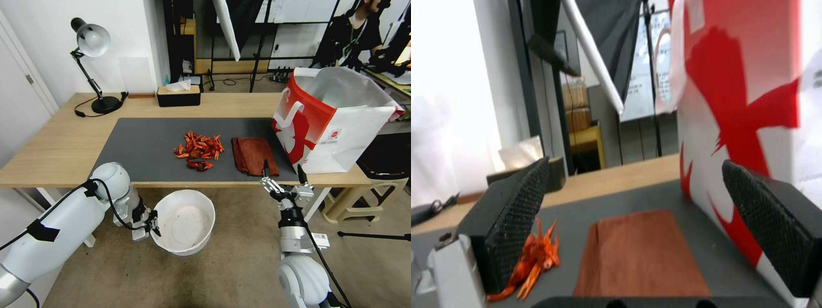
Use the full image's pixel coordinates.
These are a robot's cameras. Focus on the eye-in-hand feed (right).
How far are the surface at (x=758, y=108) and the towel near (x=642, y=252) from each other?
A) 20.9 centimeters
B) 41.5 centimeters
A
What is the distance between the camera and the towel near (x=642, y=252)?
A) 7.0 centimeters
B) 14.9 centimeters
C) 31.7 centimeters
C
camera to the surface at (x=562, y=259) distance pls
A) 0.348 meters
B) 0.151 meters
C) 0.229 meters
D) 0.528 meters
A
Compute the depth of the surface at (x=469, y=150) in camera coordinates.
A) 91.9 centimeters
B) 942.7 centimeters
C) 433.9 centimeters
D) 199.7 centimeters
A
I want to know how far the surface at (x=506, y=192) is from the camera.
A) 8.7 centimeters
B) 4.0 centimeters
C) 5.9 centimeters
A
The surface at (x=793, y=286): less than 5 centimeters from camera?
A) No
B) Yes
A
